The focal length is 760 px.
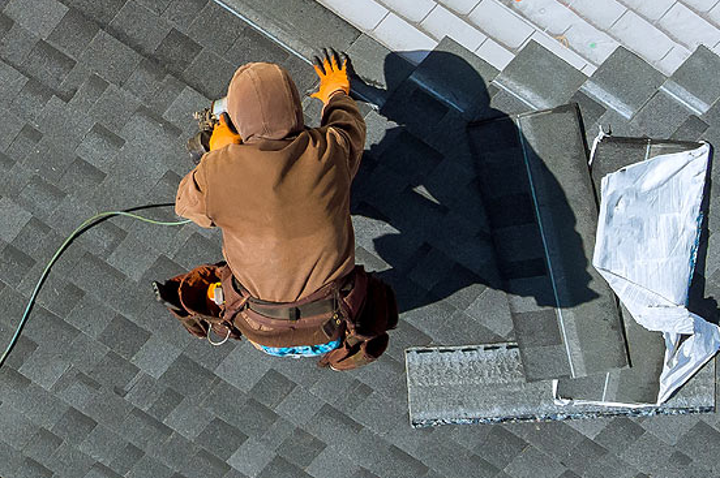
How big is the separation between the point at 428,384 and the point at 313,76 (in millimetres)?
1846

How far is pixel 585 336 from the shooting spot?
417cm

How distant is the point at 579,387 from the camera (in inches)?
166

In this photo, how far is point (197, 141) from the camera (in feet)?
12.7

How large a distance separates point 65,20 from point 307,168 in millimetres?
2053

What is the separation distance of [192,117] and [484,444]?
2481mm

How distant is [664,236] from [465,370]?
132 cm

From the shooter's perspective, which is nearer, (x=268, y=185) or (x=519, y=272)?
(x=268, y=185)

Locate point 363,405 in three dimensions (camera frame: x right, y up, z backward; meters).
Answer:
(0.02, -0.96, -4.42)

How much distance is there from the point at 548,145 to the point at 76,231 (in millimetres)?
2662

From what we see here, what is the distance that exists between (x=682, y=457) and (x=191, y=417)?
112 inches

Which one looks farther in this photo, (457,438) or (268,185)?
(457,438)

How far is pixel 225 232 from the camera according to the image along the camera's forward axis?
3.31m

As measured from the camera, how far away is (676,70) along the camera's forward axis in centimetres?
410

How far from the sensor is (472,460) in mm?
4423

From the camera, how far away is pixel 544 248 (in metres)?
4.15

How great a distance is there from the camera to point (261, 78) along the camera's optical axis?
314 cm

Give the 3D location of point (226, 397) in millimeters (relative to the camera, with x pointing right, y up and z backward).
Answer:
(-765, -912, -4445)

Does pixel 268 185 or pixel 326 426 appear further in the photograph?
pixel 326 426

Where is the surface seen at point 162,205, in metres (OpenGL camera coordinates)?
(-1.10, 0.19, -4.30)

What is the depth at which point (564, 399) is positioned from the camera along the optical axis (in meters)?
4.23
